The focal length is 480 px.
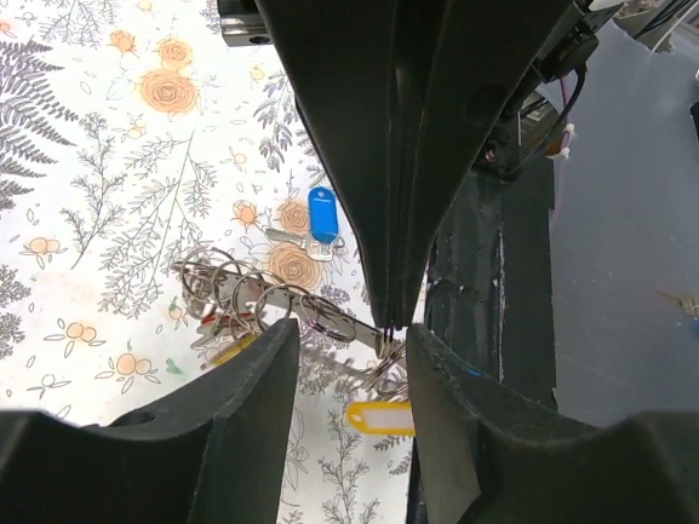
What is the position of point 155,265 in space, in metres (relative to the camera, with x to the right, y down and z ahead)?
(-0.130, 0.003, 0.319)

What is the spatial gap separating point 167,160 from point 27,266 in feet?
0.385

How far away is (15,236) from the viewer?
11.68 inches

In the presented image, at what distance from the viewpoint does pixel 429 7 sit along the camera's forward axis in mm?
72

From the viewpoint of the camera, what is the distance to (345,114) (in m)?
0.089

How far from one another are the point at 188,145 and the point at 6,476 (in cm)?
36.0

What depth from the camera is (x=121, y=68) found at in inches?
14.51

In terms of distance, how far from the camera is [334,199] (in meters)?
0.384

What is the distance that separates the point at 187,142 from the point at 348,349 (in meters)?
0.197

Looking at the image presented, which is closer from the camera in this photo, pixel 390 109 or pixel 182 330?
pixel 390 109

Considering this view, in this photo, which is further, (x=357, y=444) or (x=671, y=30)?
(x=671, y=30)

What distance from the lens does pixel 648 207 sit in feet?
1.718

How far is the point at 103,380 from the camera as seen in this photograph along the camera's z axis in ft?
0.925

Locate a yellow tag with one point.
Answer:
(383,416)

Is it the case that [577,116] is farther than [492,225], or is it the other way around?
[577,116]

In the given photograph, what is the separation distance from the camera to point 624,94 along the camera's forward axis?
593 mm

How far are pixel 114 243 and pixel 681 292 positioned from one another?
1.757 feet

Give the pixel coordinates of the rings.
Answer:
(262,304)

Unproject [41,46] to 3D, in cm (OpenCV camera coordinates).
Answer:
(-22.7, -15.9, 35.3)
